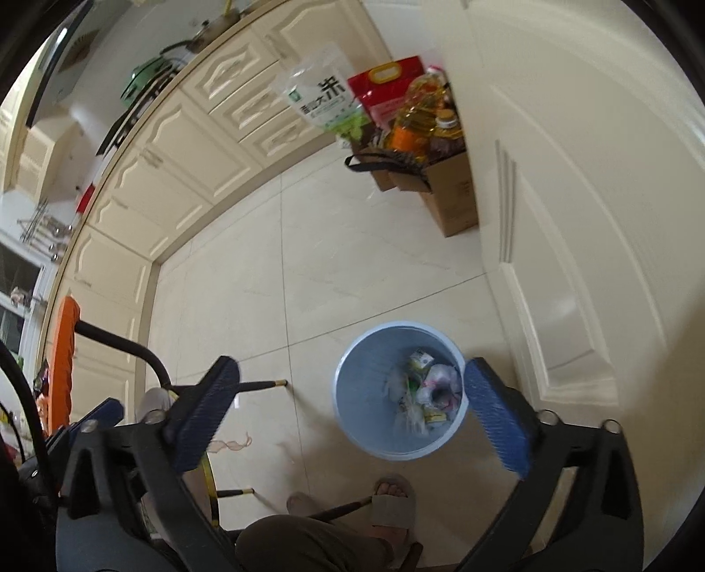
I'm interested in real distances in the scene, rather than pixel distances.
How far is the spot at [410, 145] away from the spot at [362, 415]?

About 651 mm.

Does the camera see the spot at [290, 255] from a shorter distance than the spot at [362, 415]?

No.

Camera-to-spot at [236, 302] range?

About 1133 mm.

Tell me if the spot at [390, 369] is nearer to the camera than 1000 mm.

Yes.

